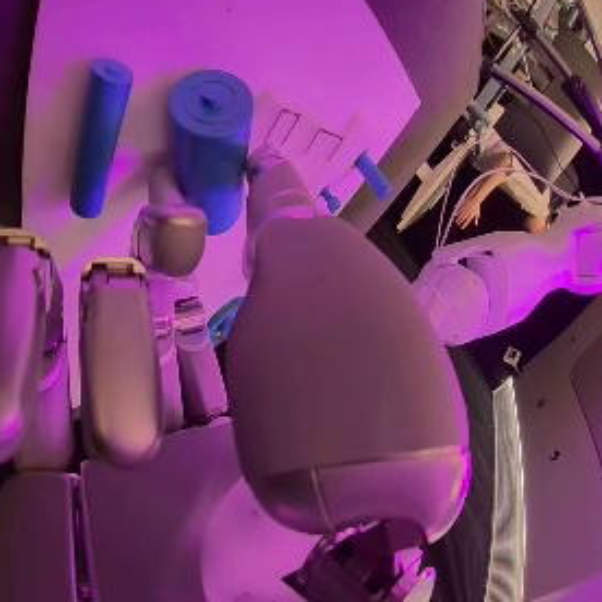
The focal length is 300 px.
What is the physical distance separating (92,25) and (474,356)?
10.454 ft

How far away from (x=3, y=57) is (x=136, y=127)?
5.7cm

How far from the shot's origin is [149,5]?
0.211 ft

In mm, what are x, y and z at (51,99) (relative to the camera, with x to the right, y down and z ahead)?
(-78, -51, 61)

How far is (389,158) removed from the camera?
15.55 inches

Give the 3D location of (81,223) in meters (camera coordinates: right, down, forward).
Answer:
(-0.100, -0.027, 0.107)

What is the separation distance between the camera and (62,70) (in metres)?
0.06

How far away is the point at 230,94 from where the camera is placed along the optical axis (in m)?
0.10

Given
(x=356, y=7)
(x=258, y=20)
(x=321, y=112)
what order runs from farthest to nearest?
(x=321, y=112) > (x=356, y=7) > (x=258, y=20)

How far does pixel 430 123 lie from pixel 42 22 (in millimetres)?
527

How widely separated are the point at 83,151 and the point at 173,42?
4.6 cm

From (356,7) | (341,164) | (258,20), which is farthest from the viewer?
(341,164)

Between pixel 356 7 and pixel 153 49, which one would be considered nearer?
pixel 153 49

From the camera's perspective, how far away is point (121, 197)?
11.5 centimetres

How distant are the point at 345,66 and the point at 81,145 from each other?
160mm

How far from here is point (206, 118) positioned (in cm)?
9.8

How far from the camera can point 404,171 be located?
0.55m

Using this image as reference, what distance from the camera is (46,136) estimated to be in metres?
0.07

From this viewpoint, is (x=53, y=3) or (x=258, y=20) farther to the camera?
(x=258, y=20)

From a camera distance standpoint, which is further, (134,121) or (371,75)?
(371,75)

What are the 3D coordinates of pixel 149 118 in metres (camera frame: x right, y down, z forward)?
(-0.059, -0.059, 0.097)

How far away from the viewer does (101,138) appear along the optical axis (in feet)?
0.24
